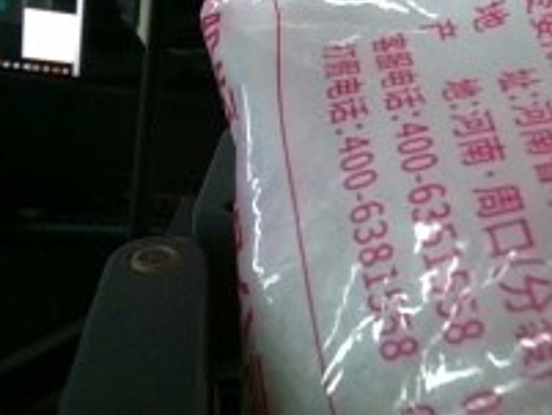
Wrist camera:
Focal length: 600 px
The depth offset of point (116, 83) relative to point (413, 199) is 6.0 ft.
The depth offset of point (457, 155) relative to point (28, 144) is -6.4 ft.
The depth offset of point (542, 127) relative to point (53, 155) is -6.5 ft.
